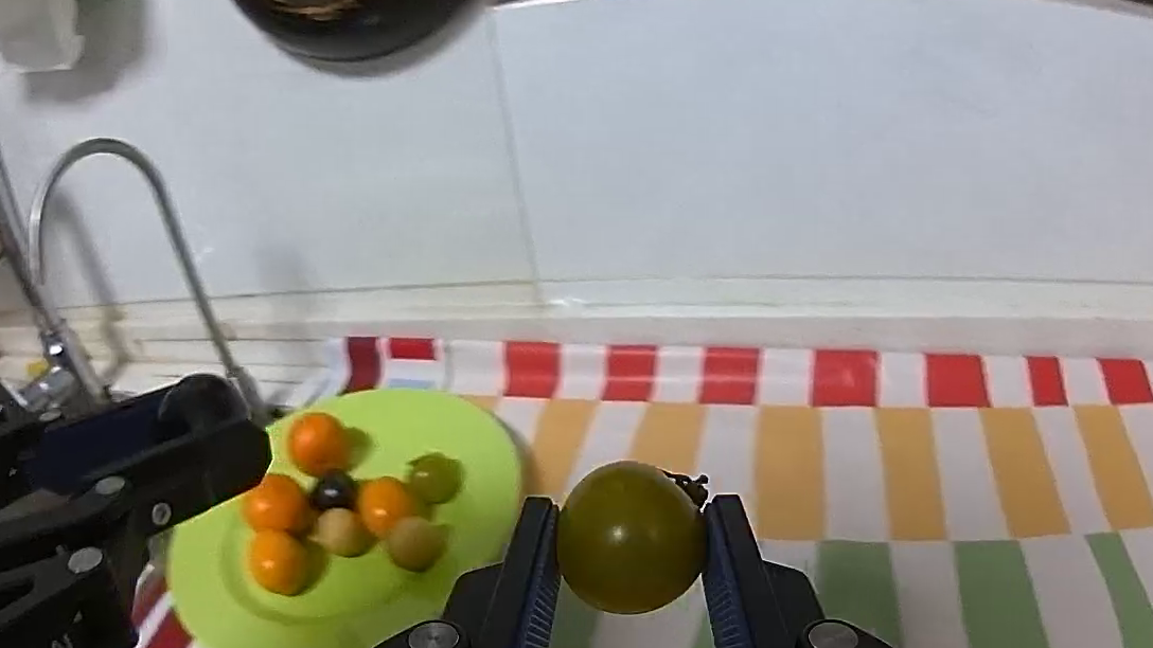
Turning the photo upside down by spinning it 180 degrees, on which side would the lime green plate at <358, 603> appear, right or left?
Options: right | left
right
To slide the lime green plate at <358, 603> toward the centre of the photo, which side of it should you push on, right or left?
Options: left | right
left
